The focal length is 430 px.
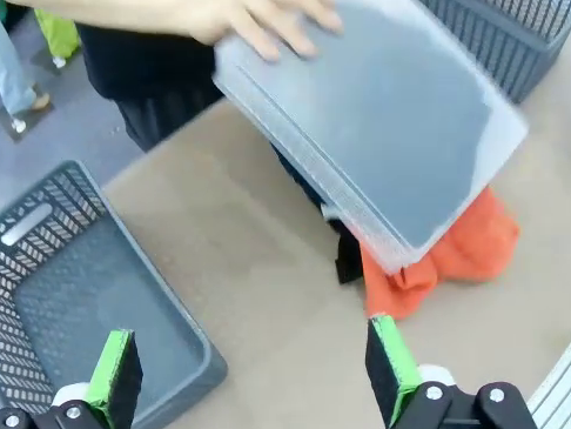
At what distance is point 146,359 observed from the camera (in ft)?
1.526

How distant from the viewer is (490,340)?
1.452 ft

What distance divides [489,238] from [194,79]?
2.020 feet

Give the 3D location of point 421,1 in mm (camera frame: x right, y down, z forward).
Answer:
(216, -324, 578)

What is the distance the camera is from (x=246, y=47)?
0.378 m

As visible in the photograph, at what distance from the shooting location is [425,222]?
1.260ft

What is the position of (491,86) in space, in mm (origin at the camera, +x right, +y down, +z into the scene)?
(222, -133, 402)

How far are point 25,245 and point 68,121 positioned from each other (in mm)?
1650

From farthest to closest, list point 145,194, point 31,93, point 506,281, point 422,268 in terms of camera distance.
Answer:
point 31,93 → point 145,194 → point 506,281 → point 422,268

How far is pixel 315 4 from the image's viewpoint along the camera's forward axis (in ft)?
1.214

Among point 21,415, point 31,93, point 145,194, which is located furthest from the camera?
point 31,93

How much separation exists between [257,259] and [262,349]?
11.1 centimetres

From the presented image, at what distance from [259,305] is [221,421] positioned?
14.3 centimetres

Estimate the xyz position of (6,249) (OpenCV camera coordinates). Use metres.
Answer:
(-0.359, 0.049, 0.465)

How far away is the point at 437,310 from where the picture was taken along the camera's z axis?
46.6 cm

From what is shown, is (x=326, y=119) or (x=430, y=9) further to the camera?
(x=430, y=9)

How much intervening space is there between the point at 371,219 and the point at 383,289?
0.100 m

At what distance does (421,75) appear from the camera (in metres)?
0.394

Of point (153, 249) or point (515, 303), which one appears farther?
point (153, 249)

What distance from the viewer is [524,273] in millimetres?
472

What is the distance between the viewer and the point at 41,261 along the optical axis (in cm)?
52.4

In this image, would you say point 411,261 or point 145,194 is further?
point 145,194

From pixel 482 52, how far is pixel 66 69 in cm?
222.1
